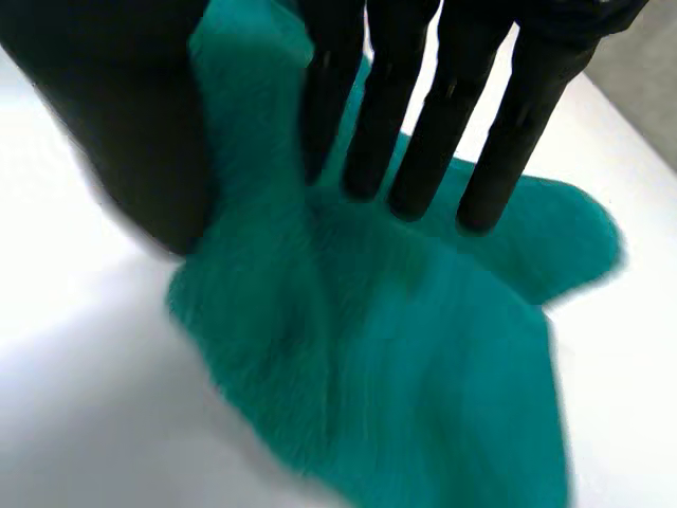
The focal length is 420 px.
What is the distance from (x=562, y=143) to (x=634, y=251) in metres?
0.133

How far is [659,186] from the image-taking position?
52.8cm

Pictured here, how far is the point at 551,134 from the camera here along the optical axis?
1.447 feet

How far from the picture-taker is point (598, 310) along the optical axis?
309mm

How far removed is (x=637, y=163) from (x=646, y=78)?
13.6 cm

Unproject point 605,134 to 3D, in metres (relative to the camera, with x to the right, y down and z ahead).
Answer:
(0.347, -0.148, 0.530)

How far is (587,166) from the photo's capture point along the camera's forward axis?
443mm

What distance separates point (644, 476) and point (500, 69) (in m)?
0.404

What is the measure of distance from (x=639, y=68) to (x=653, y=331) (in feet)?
1.427

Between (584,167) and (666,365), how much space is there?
8.48 inches

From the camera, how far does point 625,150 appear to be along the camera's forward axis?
0.538 m

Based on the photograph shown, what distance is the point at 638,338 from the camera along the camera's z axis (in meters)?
0.315

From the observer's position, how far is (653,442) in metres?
0.262

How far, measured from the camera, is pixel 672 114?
560 millimetres

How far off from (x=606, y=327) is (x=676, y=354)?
0.080 m

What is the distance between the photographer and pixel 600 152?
48.6cm

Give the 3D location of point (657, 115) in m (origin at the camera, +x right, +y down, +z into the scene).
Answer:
(0.447, -0.187, 0.572)

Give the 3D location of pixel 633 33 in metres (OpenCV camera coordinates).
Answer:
(0.410, -0.299, 0.568)
